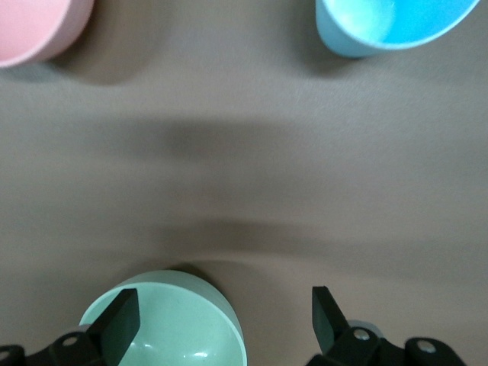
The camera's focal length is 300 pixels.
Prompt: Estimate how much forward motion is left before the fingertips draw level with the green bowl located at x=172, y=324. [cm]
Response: 10.1 cm

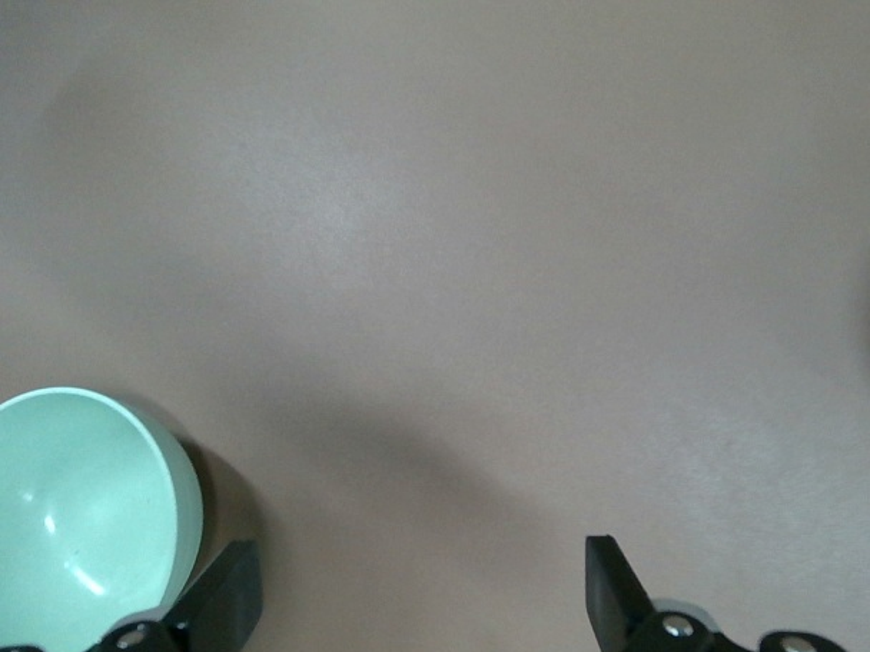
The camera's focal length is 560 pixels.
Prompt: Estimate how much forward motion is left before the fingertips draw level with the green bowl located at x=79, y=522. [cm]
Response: 13.4 cm

